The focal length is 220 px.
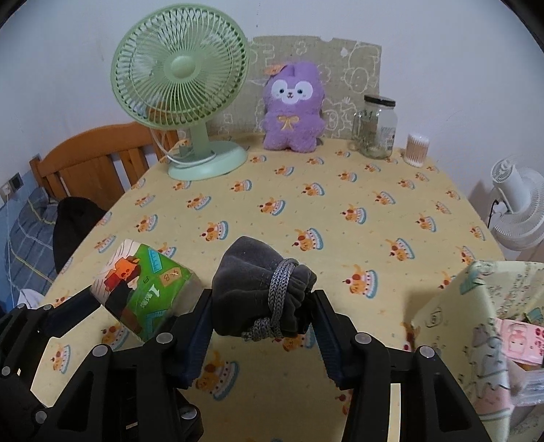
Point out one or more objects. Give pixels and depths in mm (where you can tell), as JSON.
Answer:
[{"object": "beige patterned board", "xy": [352, 71], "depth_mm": 439}, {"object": "fabric storage box", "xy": [447, 311], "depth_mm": 110}, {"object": "clear glass jar", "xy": [375, 127]}, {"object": "pale green desk fan", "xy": [181, 96], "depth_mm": 274}, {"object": "dark grey drawstring pouch", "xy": [257, 290], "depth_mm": 100}, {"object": "grey braided cord", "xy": [280, 286]}]

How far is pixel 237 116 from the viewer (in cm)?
55.0

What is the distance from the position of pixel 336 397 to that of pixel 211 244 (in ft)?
0.69

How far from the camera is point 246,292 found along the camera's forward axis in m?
0.10

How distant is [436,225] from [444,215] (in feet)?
0.14

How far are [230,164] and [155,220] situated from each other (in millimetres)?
187

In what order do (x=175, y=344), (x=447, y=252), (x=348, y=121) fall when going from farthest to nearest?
(x=348, y=121), (x=447, y=252), (x=175, y=344)

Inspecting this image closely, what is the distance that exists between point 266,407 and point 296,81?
1.766 feet

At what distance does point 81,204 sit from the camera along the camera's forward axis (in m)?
0.56

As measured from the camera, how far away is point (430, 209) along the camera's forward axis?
30.4cm

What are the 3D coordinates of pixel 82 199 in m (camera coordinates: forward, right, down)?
(0.561, -0.642, -0.091)

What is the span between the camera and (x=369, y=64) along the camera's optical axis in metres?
0.42

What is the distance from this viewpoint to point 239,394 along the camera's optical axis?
0.432ft

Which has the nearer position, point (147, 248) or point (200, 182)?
point (147, 248)

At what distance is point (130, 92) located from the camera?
0.800 feet

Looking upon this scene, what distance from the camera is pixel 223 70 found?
11.20 inches

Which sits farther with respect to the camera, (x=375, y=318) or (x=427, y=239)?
(x=427, y=239)

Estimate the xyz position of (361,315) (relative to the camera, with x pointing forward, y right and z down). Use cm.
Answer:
(18.1, 8.3, 8.5)
